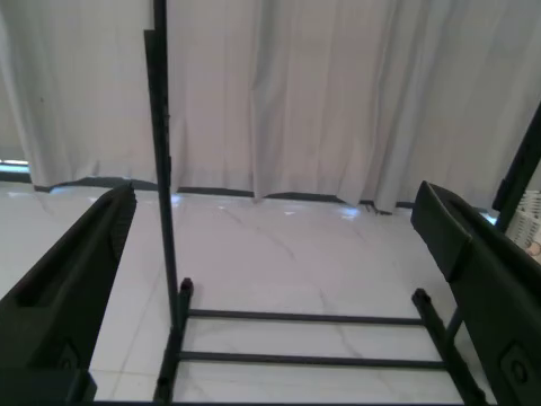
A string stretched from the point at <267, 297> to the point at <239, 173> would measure 666mm.
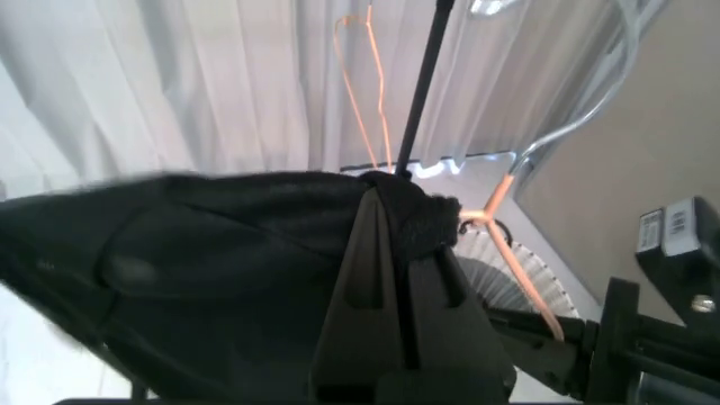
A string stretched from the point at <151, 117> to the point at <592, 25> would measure 1785mm.
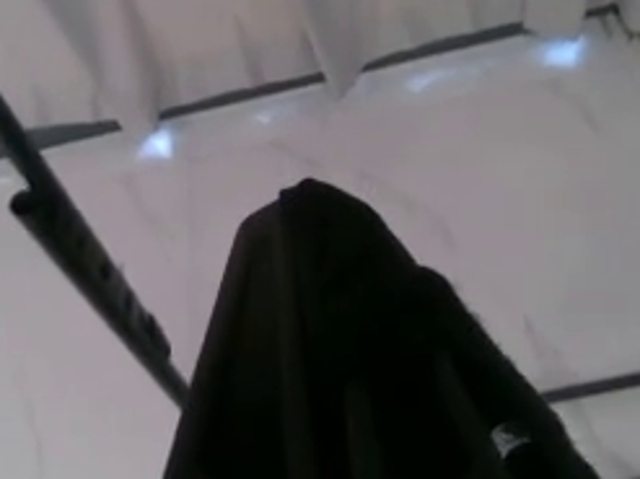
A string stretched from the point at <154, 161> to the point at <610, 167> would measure 806mm.
